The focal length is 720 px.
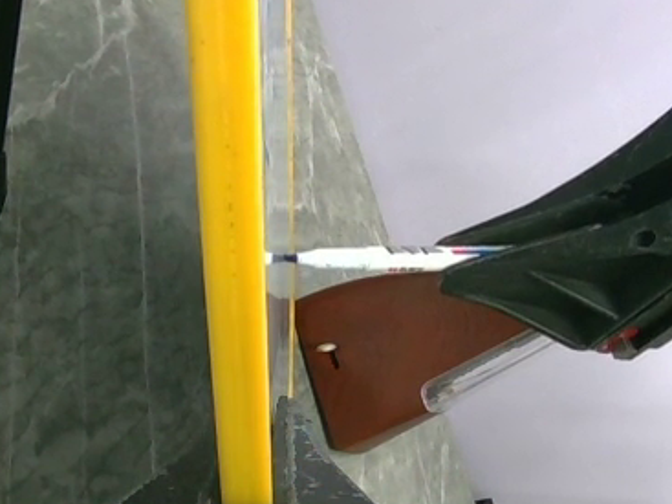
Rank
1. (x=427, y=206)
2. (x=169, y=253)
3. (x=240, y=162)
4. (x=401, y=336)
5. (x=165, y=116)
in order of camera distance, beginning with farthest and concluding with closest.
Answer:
(x=427, y=206) > (x=401, y=336) > (x=165, y=116) > (x=169, y=253) > (x=240, y=162)

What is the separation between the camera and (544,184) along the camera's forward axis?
73.2cm

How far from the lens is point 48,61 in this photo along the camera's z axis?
0.333 meters

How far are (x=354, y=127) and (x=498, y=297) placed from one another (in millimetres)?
519

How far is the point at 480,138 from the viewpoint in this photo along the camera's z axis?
0.754m

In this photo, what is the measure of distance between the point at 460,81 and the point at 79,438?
1.955ft

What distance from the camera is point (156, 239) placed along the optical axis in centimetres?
36.3

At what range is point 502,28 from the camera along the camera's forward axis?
0.746 m

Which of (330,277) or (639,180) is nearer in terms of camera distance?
(639,180)

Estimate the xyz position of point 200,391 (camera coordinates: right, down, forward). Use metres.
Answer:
(-0.068, 0.070, 0.352)

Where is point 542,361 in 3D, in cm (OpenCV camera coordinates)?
(21.0, 11.3, 73.4)

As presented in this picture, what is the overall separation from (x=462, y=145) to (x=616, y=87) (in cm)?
15.2

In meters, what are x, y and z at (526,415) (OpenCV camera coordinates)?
(0.197, 0.169, 0.740)

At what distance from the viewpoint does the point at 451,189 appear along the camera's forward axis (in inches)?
30.15

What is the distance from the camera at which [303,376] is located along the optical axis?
460mm

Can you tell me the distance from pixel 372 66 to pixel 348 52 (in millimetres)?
33

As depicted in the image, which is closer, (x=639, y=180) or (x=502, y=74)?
(x=639, y=180)

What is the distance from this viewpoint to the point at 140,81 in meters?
0.402

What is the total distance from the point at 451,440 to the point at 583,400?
0.138 metres

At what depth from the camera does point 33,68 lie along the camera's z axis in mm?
322

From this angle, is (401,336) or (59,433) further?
(401,336)

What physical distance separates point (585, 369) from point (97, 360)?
55.6cm

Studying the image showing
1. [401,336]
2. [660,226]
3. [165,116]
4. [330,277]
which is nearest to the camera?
[660,226]
